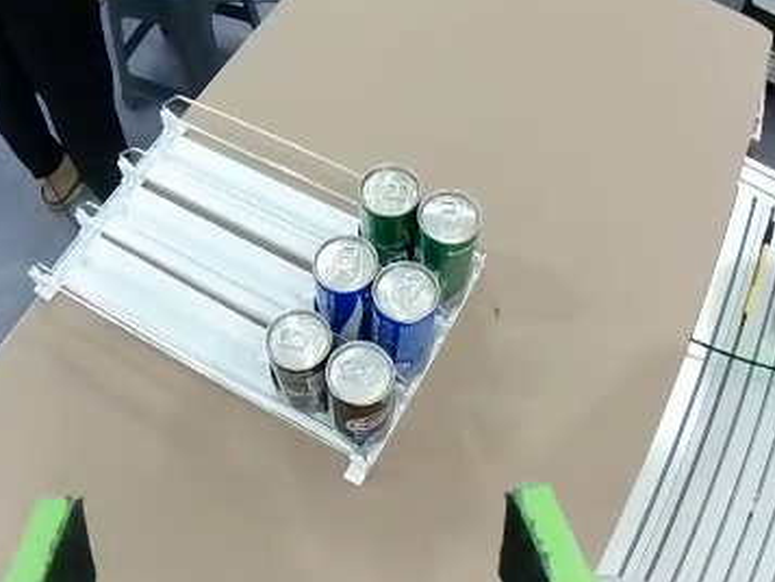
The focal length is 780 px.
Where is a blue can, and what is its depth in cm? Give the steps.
Position in the image: (346, 261)
Opposite edges: (315, 287), (370, 287)
Apparent span = 370 − 315 = 55 px
Physical span ≈ 4.2 cm
Distance from the camera = focal length × physical span ÷ apparent span = 780 × 4.2 ÷ 55 = 59.6 cm
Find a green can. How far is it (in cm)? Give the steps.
Position in the image: (452, 218)
Opposite edges: (417, 244), (476, 244)
Apparent span = 476 − 417 = 59 px
Physical span ≈ 4.7 cm
Distance from the camera = focal length × physical span ÷ apparent span = 780 × 4.7 ÷ 59 = 62.1 cm
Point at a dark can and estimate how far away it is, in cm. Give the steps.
Position in the image: (361, 365)
Opposite edges: (331, 395), (394, 395)
Apparent span = 394 − 331 = 63 px
Physical span ≈ 4.7 cm
Distance from the camera = focal length × physical span ÷ apparent span = 780 × 4.7 ÷ 63 = 58.2 cm
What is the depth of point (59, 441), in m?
0.69
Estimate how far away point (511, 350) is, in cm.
71.2
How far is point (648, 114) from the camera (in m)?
0.83
